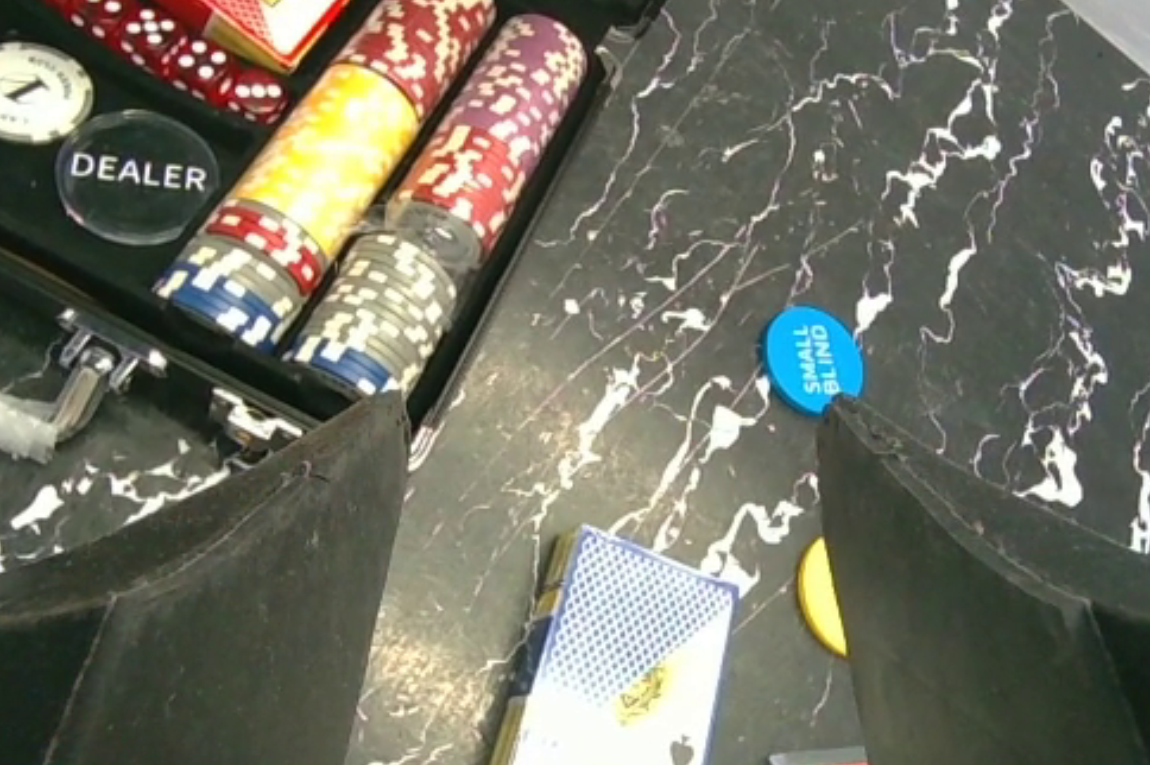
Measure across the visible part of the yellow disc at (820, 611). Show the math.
Actual size ≈ 3.7 cm
Edges: (807, 550), (828, 647)
Size in pixels = √((828 - 807)² + (647 - 550)²) = 99 px
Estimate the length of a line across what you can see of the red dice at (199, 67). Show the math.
Actual size ≈ 1.9 cm
Edges: (170, 54), (222, 78)
Size in pixels = √((222 - 170)² + (78 - 54)²) = 57 px
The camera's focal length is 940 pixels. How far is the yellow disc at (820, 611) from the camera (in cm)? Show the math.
Distance = focal length · actual size / size in pixels = 940 · 3.7 / 99 = 35.1 cm
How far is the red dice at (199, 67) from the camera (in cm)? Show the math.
Distance = focal length · actual size / size in pixels = 940 · 1.9 / 57 = 31.3 cm
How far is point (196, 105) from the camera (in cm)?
32.5
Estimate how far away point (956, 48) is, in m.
0.568
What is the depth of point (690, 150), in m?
0.441
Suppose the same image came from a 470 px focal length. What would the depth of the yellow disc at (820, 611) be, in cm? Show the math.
Distance = focal length · actual size / size in pixels = 470 · 3.7 / 99 = 17.6 cm
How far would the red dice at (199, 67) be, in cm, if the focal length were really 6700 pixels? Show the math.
Distance = focal length · actual size / size in pixels = 6700 · 1.9 / 57 = 223.3 cm
